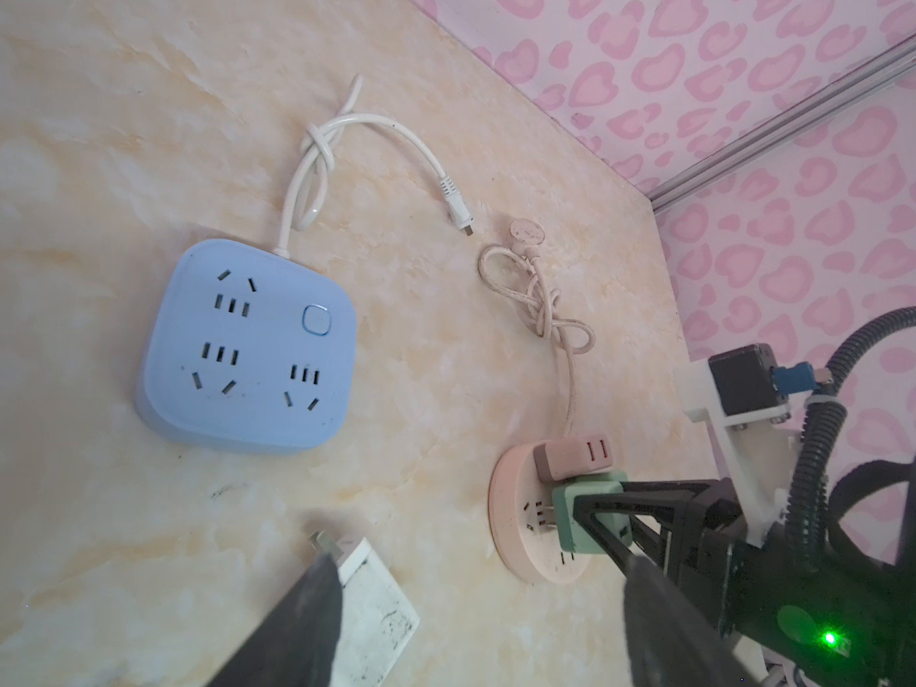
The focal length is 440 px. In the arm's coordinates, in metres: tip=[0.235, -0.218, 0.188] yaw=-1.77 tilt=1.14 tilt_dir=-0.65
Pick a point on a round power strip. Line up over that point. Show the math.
Round power strip: at (519, 496)
Spot straight below the gripper: (223, 579)
Error right in the picture: about 0.177 m
Error up in the picture: about 0.050 m
Picture right, in the arm's axes = (cos(yaw), sin(yaw)) = (cos(-1.77), sin(-1.77)) = (-0.198, -0.980)
Picture up, in the arm's axes = (-sin(yaw), cos(yaw)) = (0.980, -0.198)
Move = error right * picture right + error up * picture up = 0.177 * (-0.198, -0.980) + 0.050 * (0.980, -0.198) = (0.014, -0.183) m
Target = tip + move = (0.235, -0.218) + (0.014, -0.183) = (0.249, -0.401) m
Distance to move = sqrt(0.014^2 + (-0.183)^2) = 0.184 m
Lined up to begin with (within 0.02 m)? 0.184 >= 0.02, so no
